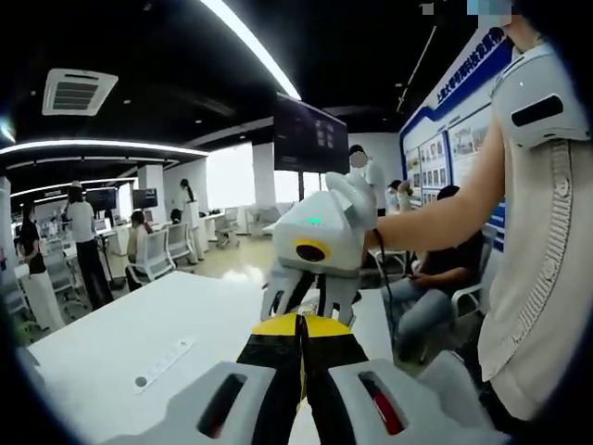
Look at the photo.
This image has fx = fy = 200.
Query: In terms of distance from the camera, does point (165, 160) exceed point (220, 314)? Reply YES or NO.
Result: YES
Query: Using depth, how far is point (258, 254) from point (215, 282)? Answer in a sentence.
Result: The distance from point (258, 254) to point (215, 282) is 2.94 metres.
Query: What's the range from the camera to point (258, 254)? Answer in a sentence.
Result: Seen from the camera, point (258, 254) lies at a depth of 3.81 metres.
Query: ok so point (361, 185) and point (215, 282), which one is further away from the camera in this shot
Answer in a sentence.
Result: Given point (361, 185) and point (215, 282), the farther one from the lens is point (215, 282).
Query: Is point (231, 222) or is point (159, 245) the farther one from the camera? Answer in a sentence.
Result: Seen from the camera, of point (231, 222) and point (159, 245) the further one is point (231, 222).
